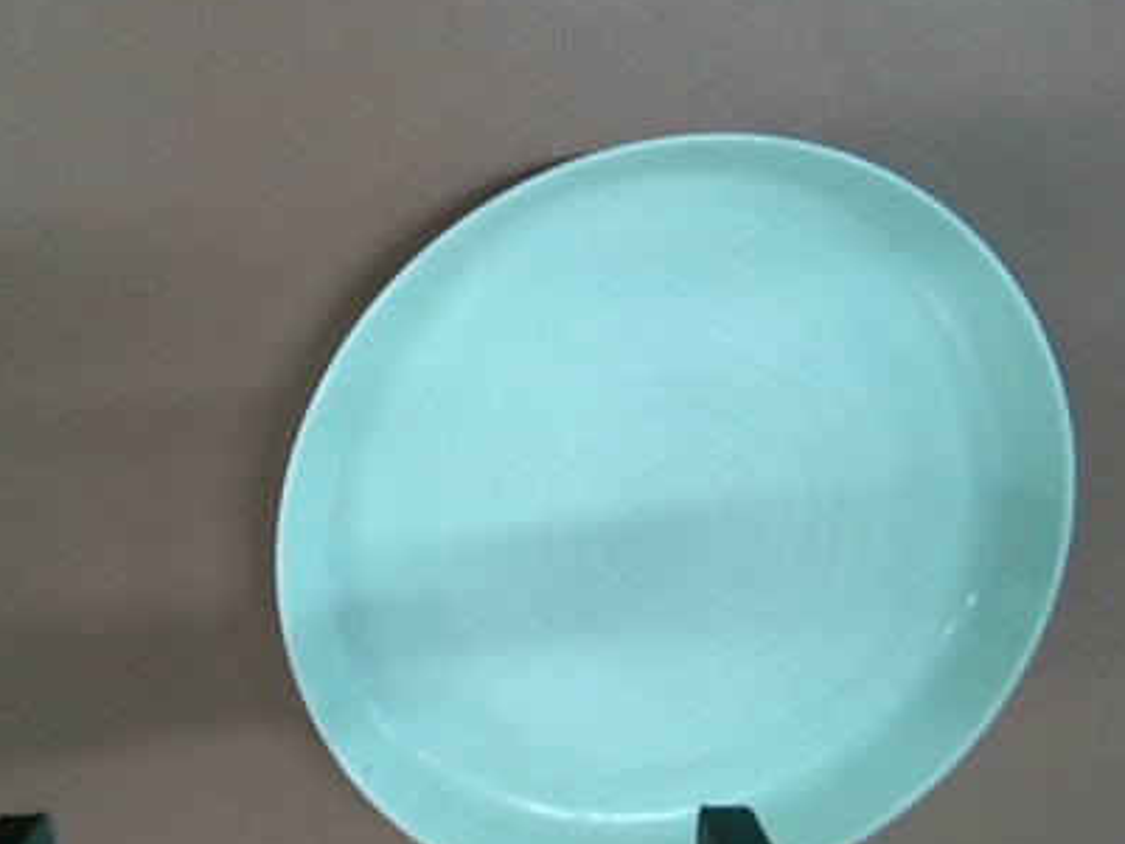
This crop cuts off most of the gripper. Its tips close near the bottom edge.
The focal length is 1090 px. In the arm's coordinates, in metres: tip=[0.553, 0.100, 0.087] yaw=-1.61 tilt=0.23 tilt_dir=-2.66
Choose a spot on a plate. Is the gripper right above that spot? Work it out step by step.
Plate: pixel (674, 514)
Spot straight below the gripper: (357, 580)
Gap right in the picture ≈ 0.076 m
Gap up in the picture ≈ 0.011 m
Picture right, in the arm's axes = (cos(yaw), sin(yaw)) = (cos(-1.61), sin(-1.61)) = (-0.039, -0.999)
Picture up, in the arm's axes = (-sin(yaw), cos(yaw)) = (0.999, -0.039)
Move = gap right × picture right + gap up × picture up = 0.076 × (-0.039, -0.999) + 0.011 × (0.999, -0.039) = (0.008, -0.076) m
Target = tip + move = (0.553, 0.100) + (0.008, -0.076) = (0.561, 0.024) m
Distance to move = √(0.008² + (-0.076)²) = 0.076 m
Lined up (within 0.02 m)? 0.076 ≥ 0.02, so no
